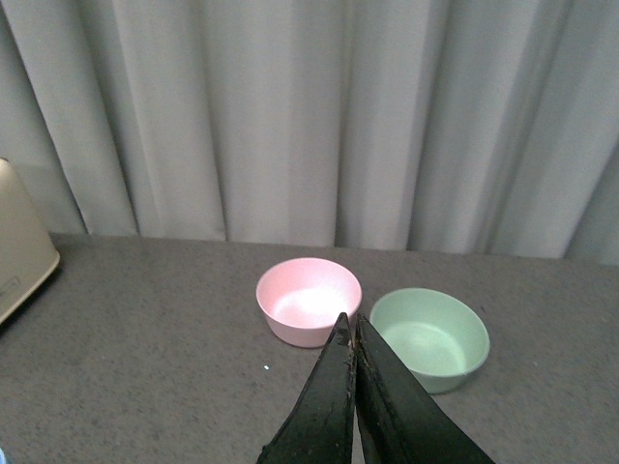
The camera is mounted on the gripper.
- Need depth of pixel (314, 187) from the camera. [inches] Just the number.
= 21.6
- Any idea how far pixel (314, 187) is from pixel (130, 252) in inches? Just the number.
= 11.9
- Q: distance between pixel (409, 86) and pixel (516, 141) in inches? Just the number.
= 7.4
